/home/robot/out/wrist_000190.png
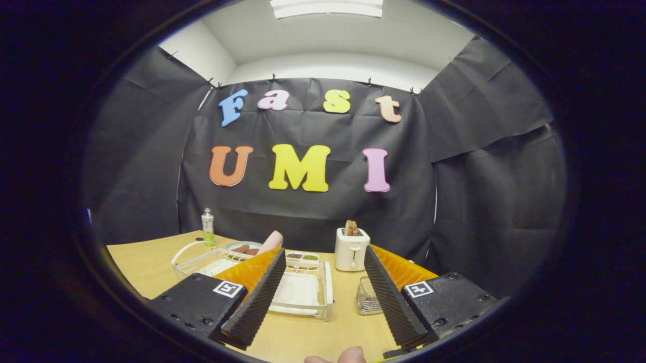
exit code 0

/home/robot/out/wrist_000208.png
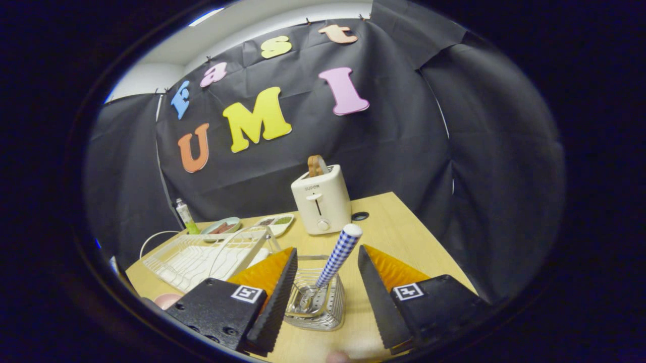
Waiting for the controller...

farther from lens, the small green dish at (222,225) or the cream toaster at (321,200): small green dish
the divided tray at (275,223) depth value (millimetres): 535
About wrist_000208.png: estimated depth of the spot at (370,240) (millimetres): 303
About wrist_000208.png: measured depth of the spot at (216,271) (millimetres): 251
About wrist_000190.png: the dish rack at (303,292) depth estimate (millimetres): 341
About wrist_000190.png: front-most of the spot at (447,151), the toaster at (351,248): toaster at (351,248)
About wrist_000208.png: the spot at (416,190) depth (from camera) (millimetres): 662
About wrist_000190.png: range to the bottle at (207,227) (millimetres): 565
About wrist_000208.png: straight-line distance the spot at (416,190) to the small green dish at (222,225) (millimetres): 891
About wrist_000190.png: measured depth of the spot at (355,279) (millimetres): 449
